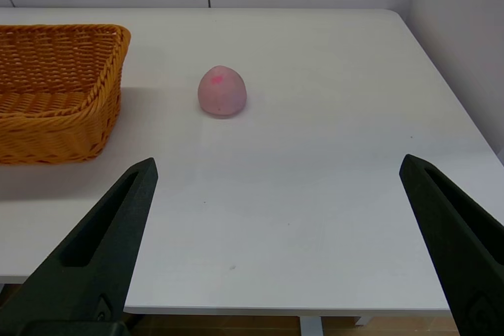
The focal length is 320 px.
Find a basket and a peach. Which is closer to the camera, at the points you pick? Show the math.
Basket: at (30, 133), depth ≈ 30.7 cm
Peach: at (223, 91), depth ≈ 38.2 cm
Compare the depths: 30.7 < 38.2
Answer: basket
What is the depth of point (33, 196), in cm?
32.9
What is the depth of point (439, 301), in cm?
24.7
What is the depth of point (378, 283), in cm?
25.8
